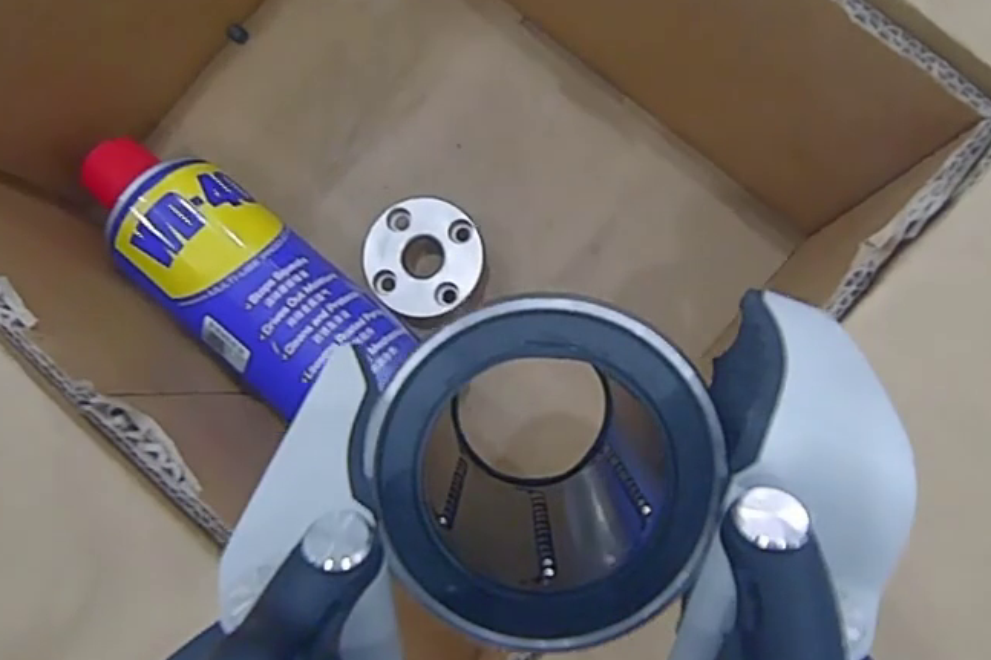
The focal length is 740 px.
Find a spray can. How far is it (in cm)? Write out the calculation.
Location: (192, 239)
Opposite edges: (184, 328), (280, 219)
Span in pixels = √((280 - 184)² + (328 - 219)²) = 145 px
Physical span ≈ 6.1 cm
Depth = focal length × physical span / span in pixels = 740 × 6.1 / 145 = 31.1 cm
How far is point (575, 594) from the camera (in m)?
0.11
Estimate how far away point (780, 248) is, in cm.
34.5
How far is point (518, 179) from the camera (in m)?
0.36
